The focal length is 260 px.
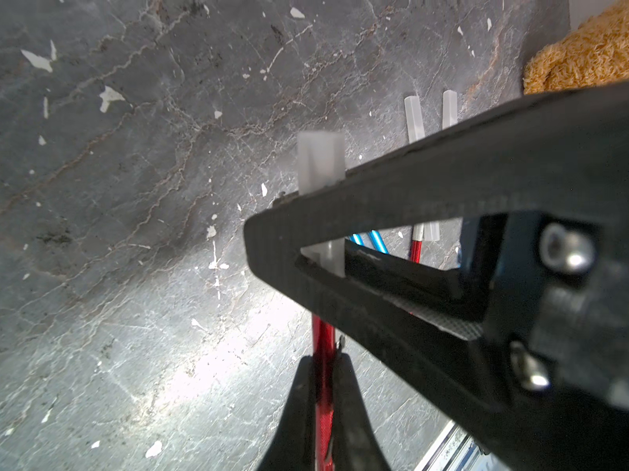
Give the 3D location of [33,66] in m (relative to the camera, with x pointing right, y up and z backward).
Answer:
(-0.113, 0.064, -0.109)

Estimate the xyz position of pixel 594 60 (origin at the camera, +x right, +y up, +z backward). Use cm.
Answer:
(26.2, 15.3, -22.9)

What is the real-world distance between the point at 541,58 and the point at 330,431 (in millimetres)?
364

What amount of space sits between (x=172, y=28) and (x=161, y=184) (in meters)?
0.07

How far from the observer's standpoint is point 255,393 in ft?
0.56

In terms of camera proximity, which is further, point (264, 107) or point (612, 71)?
point (612, 71)

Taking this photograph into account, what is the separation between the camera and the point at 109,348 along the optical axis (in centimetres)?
13.3

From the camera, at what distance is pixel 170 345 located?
0.476ft

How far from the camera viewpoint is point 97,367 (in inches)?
5.20

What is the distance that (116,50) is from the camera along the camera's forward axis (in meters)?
0.12

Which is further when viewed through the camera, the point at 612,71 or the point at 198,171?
the point at 612,71

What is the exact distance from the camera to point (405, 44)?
0.19m

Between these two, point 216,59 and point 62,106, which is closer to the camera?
point 62,106

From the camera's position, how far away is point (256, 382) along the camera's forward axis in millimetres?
170

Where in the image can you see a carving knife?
[322, 338]

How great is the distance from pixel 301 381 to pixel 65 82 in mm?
147

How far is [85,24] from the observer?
11.4 centimetres

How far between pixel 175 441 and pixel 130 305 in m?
0.08
